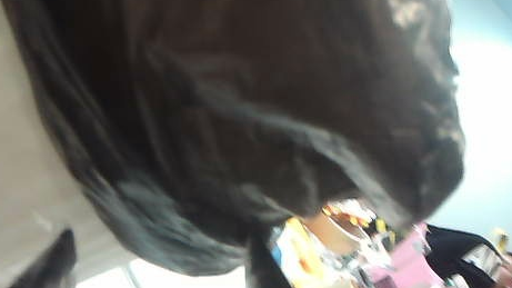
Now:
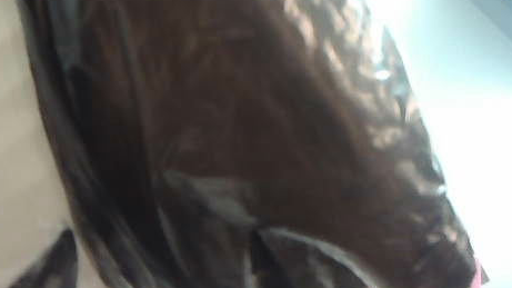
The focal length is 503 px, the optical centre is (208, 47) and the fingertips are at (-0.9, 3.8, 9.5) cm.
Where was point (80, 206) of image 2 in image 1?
[45, 90]
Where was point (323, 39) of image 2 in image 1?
out of view
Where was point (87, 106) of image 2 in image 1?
out of view
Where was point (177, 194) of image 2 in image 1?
[159, 78]
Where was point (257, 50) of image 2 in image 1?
out of view
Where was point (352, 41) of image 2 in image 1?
out of view
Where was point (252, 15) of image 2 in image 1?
out of view
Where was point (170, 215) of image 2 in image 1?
[150, 100]
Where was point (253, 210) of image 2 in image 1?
[249, 94]
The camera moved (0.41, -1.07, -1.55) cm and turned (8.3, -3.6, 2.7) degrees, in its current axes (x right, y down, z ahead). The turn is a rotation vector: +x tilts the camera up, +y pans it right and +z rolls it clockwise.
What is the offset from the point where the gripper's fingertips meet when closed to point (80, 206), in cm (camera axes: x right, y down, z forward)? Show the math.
Same point in image 1: (45, 90)
Lens distortion: small
Corrected for the turn = (45, 90) rotated by (-8.3, 3.6, -2.7) degrees = (80, 170)
Shift in y = 170 − 206 = -36 px
Pixels from centre = 170 − 47 = 123 px
Depth = (focal length × move down − pixels from centre × move ahead) / shift = (503 × (-1.07) − 123 × (-1.55)) / (-36) = (-538.21 − (-190.65)) / (-36) = -347.56 / (-36) = 9.7 cm
Right of the camera = (x − centre x) × depth / focal length = (80 − 208) × 9.7 / 503 = -2.5 cm
Down from the camera = (y − centre y) × depth / focal length = (206 − 47) × 9.7 / 503 = 3.1 cm
From the fingertips = (right, down, depth) − fingertips = (-2.5, 3.1, 9.7) − (-0.9, 3.8, 9.5) = (-1.6, -0.7, 0.2) cm
If I closed now, would that point be between the fingertips? yes
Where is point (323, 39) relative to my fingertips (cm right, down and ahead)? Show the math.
Same point in image 1: out of view, so can't triangulate
Depth by eye ≈ 8.8 cm
Right of the camera = (x − centre x) × depth / focal length = (323 − 208) × 8.8 / 503 = 2.0 cm
Down from the camera = (y − centre y) × depth / focal length = (39 − 47) × 8.8 / 503 = -0.1 cm
From the fingertips = (right, down, depth) − fingertips = (2.0, -0.1, 8.8) − (-0.9, 3.8, 9.5) = (2.9, -3.9, -0.7) cm
If I closed now, would that point be between the fingertips? no
